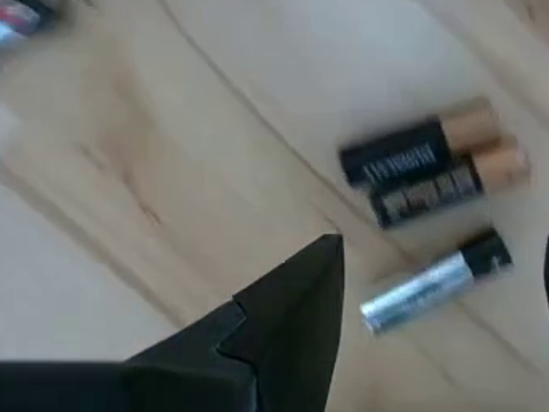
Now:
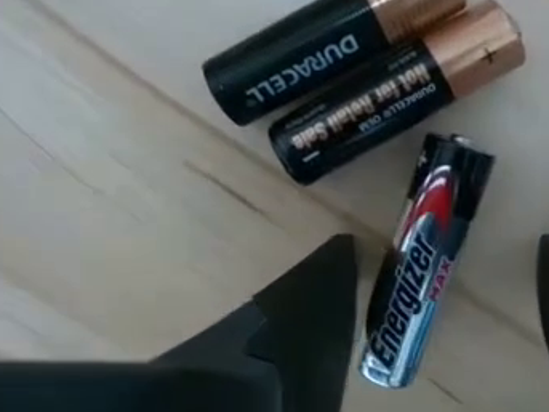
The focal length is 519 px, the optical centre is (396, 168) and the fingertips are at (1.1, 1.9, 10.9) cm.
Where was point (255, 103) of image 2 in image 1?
[366, 177]
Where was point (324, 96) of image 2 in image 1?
[406, 180]
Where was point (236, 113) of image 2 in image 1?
[352, 180]
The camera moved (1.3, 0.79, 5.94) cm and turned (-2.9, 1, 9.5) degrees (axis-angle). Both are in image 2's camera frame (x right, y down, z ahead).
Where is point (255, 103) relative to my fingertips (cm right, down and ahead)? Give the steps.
In image 1: (366, 177)
Lens distortion: small
With the camera's turn undone = (366, 177) rotated by (2.9, -1, -9.5) degrees = (357, 156)
Shift in x = 357 - 255 = 102 px
Pixels from centre = 357 - 396 = -39 px
Depth = (focal length * move right - pixels from centre * move ahead) / shift = (519 * 1.3 - (-39) * 5.94) / 102 = (674.7 - (-231.66)) / 102 = 906.36 / 102 = 8.9 cm
Right of the camera = (x - centre x) * depth / focal length = (255 - 396) * 8.9 / 519 = -2.4 cm
Down from the camera = (y - centre y) * depth / focal length = (103 - 168) * 8.9 / 519 = -1.1 cm
From the fingertips = (right, down, depth) - fingertips = (-2.4, -1.1, 8.9) - (1.1, 1.9, 10.9) = (-3.5, -3.0, -2.0) cm
Would closing now pinch that exact spot? no
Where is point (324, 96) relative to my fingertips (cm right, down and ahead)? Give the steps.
In image 1: (406, 180)
Lens distortion: small
With the camera's turn undone = (406, 180) rotated by (2.9, -1, -9.5) degrees = (397, 153)
Shift in x = 397 - 324 = 73 px
Pixels from centre = 397 - 396 = 1 px
Depth = (focal length * move right - pixels from centre * move ahead) / shift = (519 * 1.3 - 1 * 5.94) / 73 = (674.7 - 5.94) / 73 = 668.76 / 73 = 9.2 cm
Right of the camera = (x - centre x) * depth / focal length = (324 - 396) * 9.2 / 519 = -1.3 cm
Down from the camera = (y - centre y) * depth / focal length = (96 - 168) * 9.2 / 519 = -1.3 cm
From the fingertips = (right, down, depth) - fingertips = (-1.3, -1.3, 9.2) - (1.1, 1.9, 10.9) = (-2.4, -3.2, -1.7) cm
Would closing now pinch that exact spot? no
